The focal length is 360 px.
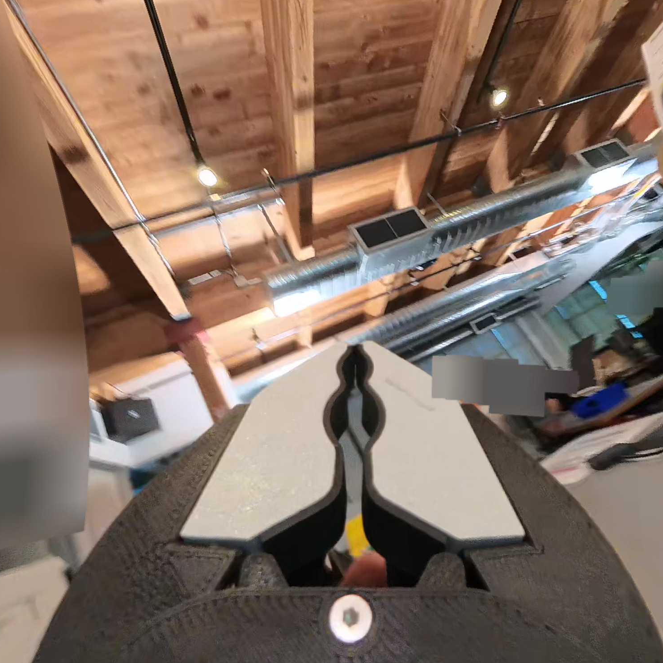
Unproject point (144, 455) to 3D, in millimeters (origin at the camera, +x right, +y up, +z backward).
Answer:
(-2153, -1481, -4230)

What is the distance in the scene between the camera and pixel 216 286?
3.75 metres

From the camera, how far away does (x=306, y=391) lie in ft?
0.33

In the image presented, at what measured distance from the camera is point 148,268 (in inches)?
108.80

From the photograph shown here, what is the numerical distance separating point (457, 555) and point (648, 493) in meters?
0.46

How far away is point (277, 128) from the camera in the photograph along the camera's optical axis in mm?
2743

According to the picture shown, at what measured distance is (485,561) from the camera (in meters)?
0.06

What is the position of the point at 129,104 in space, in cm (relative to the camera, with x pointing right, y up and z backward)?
(-112.4, 124.8, -229.0)

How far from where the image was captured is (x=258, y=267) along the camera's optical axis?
12.800 feet

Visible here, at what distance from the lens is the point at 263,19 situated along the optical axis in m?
2.24

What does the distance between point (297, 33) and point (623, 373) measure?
4.58m

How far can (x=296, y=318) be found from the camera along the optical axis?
480.6 cm

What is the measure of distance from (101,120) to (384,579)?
282.0 cm

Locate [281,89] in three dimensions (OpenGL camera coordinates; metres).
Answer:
(-0.282, 1.429, -2.379)

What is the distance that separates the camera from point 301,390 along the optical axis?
0.331ft
